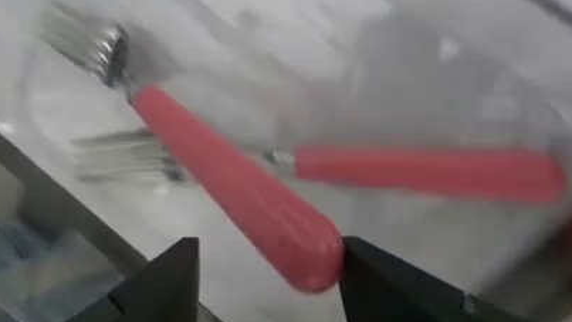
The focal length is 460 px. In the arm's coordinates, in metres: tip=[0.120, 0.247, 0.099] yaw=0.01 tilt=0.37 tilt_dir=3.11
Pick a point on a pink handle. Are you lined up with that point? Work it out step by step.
Pink handle: at (293, 234)
Going straight down, the gripper lands at: (267, 253)
Error right in the image ~ 0.006 m
Error up in the image ~ 0.006 m
Image right, in the arm's axes = (cos(yaw), sin(yaw)) = (cos(0.01), sin(0.01)) = (1.000, 0.010)
Image up, in the arm's axes = (-sin(yaw), cos(yaw)) = (-0.010, 1.000)
Move = error right * image right + error up * image up = 0.006 * (1.000, 0.010) + 0.006 * (-0.010, 1.000) = (0.006, 0.006) m
Goal = tip + move = (0.120, 0.247) + (0.006, 0.006) = (0.126, 0.253) m
Length of the move = sqrt(0.006**2 + 0.006**2) = 0.008 m
Lined up (within 0.02 m)? 0.008 < 0.02, so yes
